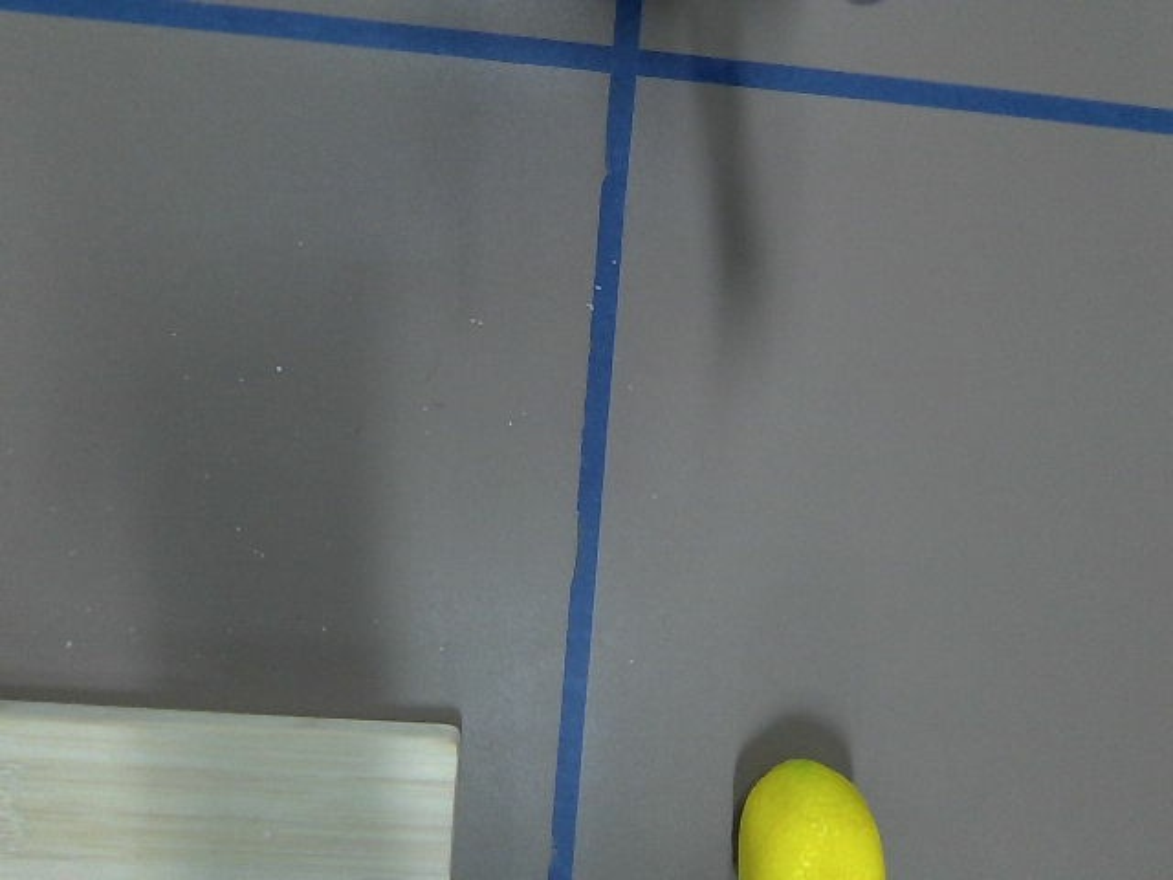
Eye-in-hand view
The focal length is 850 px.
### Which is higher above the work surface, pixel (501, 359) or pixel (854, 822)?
Pixel (854, 822).

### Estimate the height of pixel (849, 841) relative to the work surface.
Approximately 1.6 inches.

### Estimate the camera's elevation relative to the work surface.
Approximately 13.3 inches.

